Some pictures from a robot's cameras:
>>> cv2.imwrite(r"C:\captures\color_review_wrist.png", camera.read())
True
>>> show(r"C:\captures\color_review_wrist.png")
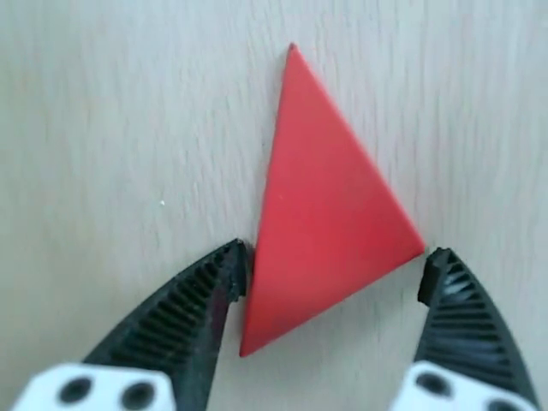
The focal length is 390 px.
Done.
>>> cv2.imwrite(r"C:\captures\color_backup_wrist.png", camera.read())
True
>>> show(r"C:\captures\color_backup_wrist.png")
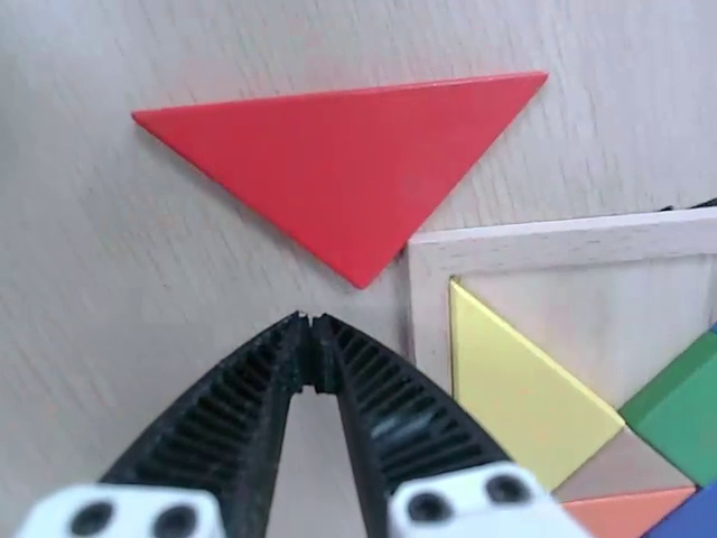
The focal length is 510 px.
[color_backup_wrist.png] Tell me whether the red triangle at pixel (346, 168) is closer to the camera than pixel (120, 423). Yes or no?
yes
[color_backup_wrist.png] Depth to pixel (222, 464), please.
85 mm
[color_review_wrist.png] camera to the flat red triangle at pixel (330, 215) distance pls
114 mm
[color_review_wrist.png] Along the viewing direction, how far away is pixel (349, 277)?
121 mm
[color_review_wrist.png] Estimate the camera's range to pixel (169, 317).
94 mm
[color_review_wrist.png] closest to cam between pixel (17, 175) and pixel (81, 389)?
pixel (81, 389)
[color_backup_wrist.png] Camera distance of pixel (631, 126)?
129 mm
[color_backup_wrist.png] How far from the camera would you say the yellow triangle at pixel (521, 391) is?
142 mm
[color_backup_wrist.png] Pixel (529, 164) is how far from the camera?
130 mm
